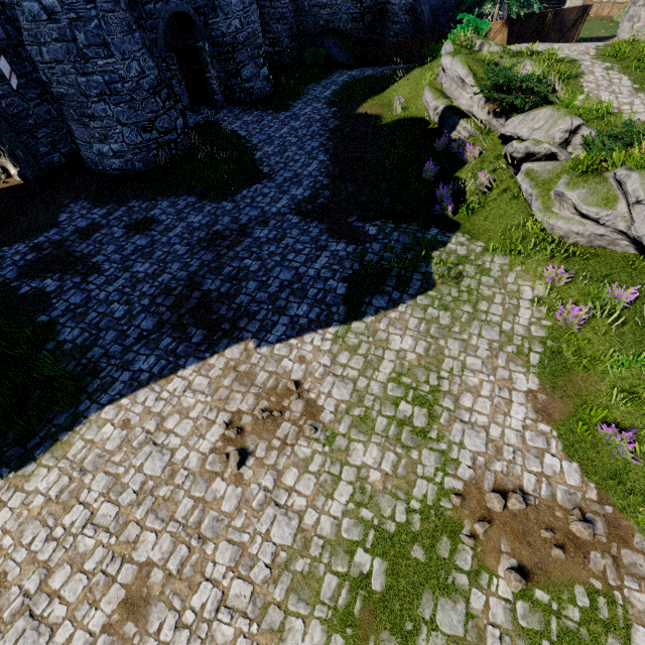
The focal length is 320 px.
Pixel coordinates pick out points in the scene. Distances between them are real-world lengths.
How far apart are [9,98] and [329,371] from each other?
16306 mm

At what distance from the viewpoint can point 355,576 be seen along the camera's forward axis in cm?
509

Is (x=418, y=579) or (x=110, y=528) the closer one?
(x=418, y=579)

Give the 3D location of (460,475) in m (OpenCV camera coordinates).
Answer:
(2.53, 2.81, 5.94)

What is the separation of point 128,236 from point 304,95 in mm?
13966

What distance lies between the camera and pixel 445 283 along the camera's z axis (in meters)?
8.84

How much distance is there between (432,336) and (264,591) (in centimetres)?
595

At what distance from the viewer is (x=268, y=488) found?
5.90m

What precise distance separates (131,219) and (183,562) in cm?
1115

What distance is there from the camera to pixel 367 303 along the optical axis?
27.8 feet

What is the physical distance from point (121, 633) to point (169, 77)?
738 inches

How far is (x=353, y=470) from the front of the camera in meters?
6.04

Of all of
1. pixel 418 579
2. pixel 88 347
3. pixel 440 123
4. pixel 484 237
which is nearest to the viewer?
pixel 418 579

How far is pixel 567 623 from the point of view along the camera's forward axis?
4.70 m

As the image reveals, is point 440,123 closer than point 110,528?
No

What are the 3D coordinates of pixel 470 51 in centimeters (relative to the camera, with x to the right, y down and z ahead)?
(656, -1202, 1433)

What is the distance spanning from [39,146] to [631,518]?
21.9 m

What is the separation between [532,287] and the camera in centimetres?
855

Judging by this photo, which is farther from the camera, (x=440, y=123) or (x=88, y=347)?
(x=440, y=123)

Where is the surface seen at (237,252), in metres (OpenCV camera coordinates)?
(-2.68, -2.20, 10.15)

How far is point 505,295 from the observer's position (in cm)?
849

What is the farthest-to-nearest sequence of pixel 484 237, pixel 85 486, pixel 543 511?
pixel 484 237 > pixel 85 486 > pixel 543 511

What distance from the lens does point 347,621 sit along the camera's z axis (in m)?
4.79
